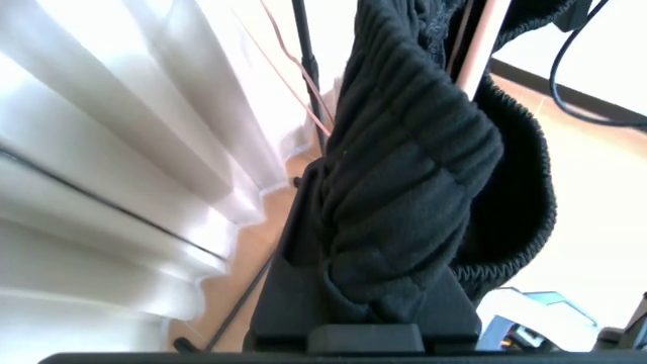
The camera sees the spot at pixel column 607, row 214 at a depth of 1245 millimetres.
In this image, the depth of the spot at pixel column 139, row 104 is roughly 696 millimetres.
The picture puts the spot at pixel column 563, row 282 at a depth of 1171 millimetres.
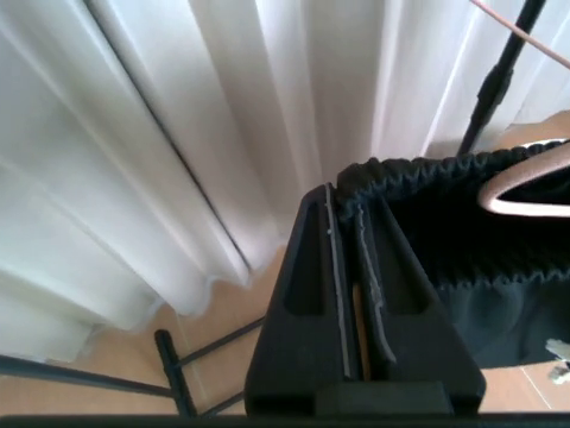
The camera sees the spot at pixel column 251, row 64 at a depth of 700 millimetres.
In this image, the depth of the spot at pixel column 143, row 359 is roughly 1263 millimetres.
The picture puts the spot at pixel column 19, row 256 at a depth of 766 millimetres.
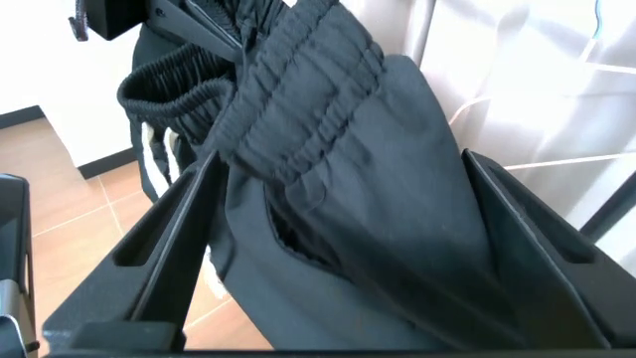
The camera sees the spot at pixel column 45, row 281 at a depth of 1310 millimetres.
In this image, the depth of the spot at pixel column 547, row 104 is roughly 632 millimetres.
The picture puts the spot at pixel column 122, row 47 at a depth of 1599 millimetres.
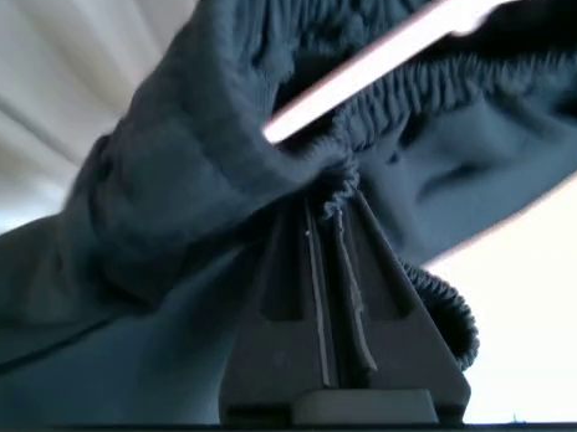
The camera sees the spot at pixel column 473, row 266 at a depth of 1292 millimetres.
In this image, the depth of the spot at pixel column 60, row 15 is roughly 702 millimetres.
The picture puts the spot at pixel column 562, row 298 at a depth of 1261 millimetres.
